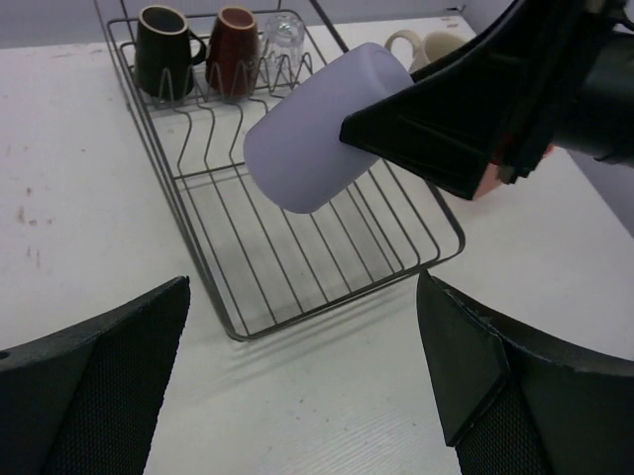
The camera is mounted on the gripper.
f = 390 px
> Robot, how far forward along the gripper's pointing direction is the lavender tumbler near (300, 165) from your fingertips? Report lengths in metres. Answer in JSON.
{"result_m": 0.116}
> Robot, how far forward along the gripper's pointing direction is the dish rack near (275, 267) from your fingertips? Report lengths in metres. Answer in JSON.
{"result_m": 0.185}
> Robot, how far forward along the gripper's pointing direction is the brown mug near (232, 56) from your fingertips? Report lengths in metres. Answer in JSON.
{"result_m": 0.377}
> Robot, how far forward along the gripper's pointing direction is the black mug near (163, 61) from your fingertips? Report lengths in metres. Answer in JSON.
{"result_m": 0.346}
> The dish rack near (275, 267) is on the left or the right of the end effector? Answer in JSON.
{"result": "left"}
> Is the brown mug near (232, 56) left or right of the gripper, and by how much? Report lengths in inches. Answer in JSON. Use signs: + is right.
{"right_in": -3.7}
